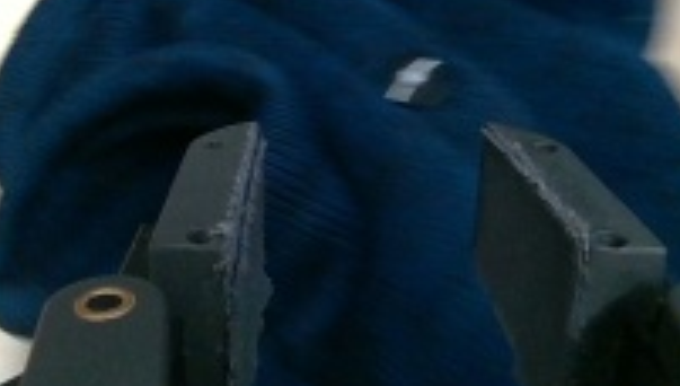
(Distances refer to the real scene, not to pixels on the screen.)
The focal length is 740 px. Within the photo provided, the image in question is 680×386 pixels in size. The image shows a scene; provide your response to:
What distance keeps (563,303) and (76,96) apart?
131 mm

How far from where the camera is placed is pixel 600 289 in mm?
76

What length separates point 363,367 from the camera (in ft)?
0.520

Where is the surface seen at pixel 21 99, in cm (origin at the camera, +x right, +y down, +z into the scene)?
(-8.7, -2.5, 19.5)

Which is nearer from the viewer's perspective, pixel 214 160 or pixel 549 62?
pixel 214 160

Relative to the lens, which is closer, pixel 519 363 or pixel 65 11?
pixel 519 363

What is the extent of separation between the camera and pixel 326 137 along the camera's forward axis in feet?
0.556

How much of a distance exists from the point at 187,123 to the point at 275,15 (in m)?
0.041

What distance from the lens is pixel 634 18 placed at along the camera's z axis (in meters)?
0.216

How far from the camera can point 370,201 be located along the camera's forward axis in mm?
163

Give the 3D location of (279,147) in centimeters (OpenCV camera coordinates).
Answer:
(-1.4, -1.0, 16.5)

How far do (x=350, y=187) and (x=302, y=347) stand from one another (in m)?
0.036

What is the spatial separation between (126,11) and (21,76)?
0.112 ft

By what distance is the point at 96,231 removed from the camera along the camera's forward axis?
176mm

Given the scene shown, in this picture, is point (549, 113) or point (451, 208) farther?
point (549, 113)

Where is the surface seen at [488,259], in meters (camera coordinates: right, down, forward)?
(0.020, 0.009, 0.102)

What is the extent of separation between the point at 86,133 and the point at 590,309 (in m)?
0.130

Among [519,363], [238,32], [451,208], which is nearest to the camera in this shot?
[519,363]

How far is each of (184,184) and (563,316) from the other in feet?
0.146

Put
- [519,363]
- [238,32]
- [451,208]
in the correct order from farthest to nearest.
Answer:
[238,32] → [451,208] → [519,363]

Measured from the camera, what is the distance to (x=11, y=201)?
0.560 ft

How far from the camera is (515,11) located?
0.698 feet

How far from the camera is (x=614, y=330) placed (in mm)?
78
